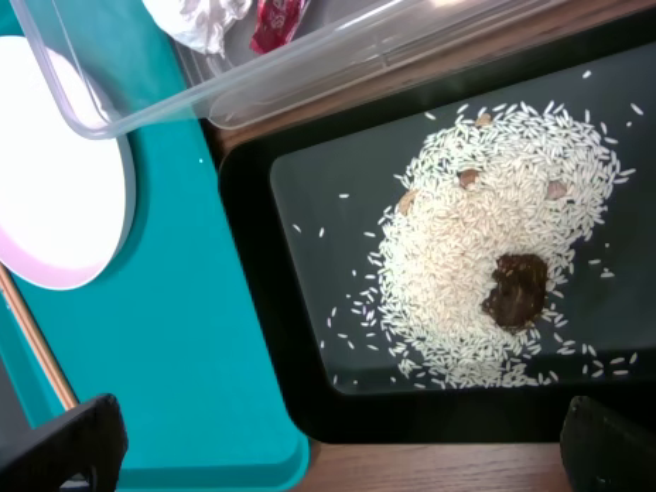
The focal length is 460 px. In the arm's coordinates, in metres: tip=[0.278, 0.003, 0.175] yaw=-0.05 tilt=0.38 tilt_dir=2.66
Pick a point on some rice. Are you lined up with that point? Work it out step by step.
Rice: at (458, 255)
Going straight down, the gripper lands at: (453, 232)
Error right in the image ≈ 0.004 m
Error up in the image ≈ -0.013 m
Image right, in the arm's axes = (cos(yaw), sin(yaw)) = (cos(-0.05), sin(-0.05)) = (0.999, -0.050)
Image up, in the arm's axes = (-sin(yaw), cos(yaw)) = (0.050, 0.999)
Move = error right × image right + error up × image up = 0.004 × (0.999, -0.050) + (-0.013) × (0.050, 0.999) = (0.003, -0.013) m
Goal = tip + move = (0.278, 0.003) + (0.003, -0.013) = (0.281, -0.010) m
Distance to move = √(0.003² + (-0.013)²) = 0.013 m
Lined up (within 0.02 m)? 0.013 < 0.02, so yes
